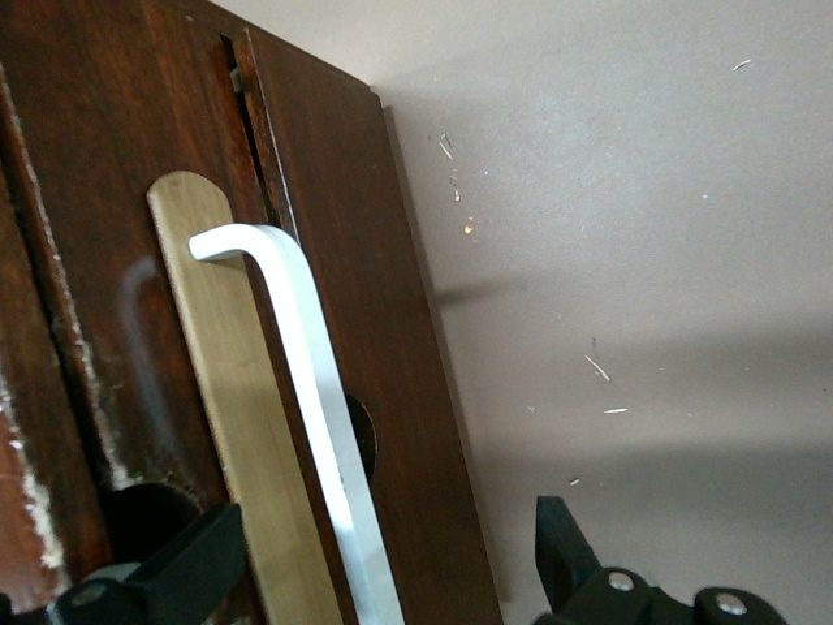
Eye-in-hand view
left/right distance from the fingertips to the white handle at pixel (306, 378) 2.1 cm to the left to line up with the white handle at pixel (306, 378).
I'm the arm. In my wrist camera, how far is the white handle at pixel (306, 378) above or below where I'm pointing? 4.8 cm up relative to the gripper axis.
